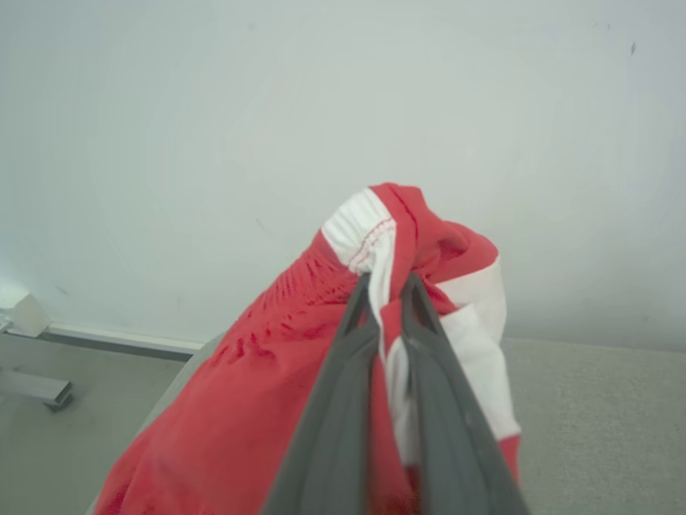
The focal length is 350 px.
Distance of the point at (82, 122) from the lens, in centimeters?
45.4 centimeters.
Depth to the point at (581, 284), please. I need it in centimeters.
40.4 centimeters.
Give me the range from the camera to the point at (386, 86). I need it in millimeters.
336 millimeters.
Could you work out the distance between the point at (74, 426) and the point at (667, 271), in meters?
0.951 meters.
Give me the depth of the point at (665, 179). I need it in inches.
12.3 inches.
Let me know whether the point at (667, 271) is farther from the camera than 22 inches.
No.
